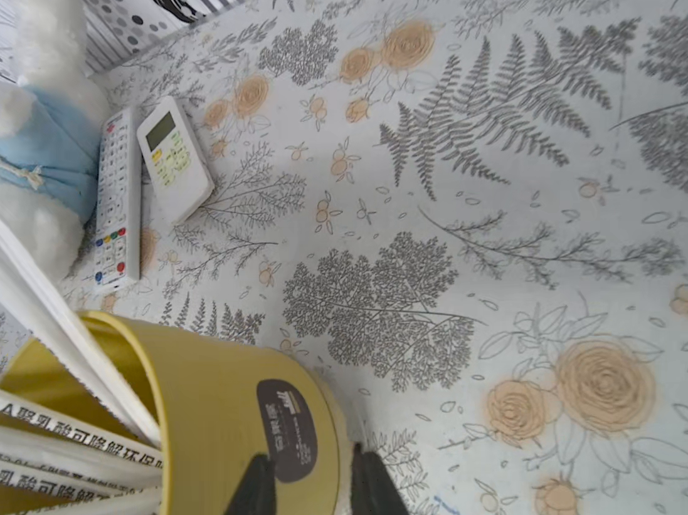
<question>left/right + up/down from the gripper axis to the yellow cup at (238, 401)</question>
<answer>left: 3 centimeters, down: 3 centimeters</answer>
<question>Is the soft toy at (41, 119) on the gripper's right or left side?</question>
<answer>left</answer>
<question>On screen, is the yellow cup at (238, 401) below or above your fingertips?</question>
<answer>above</answer>
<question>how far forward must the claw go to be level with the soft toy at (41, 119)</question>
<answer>31 centimeters</answer>
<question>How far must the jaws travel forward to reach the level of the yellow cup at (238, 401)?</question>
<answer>5 centimeters</answer>
